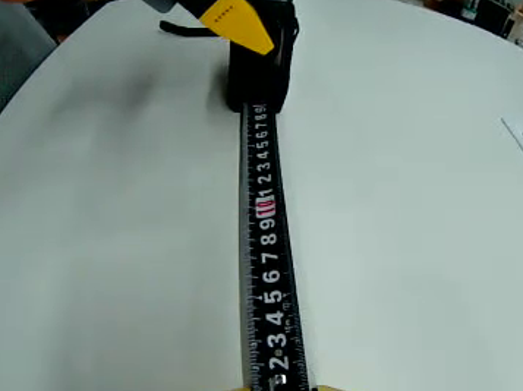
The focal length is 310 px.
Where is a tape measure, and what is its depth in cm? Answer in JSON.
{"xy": [273, 317], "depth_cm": 12.9}
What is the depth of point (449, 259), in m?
0.169
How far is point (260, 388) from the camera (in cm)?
11.2
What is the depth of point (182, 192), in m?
0.175
